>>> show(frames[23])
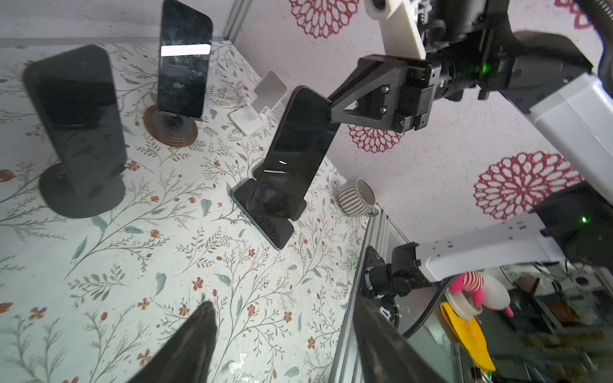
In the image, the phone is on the left.
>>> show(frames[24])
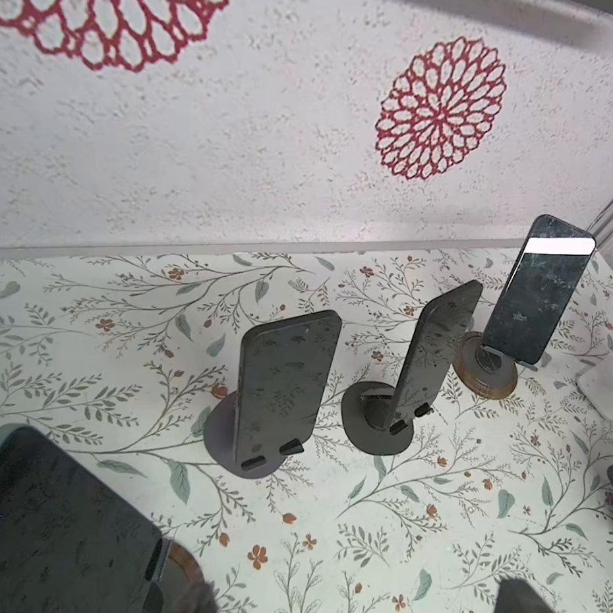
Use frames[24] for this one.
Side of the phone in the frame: right.
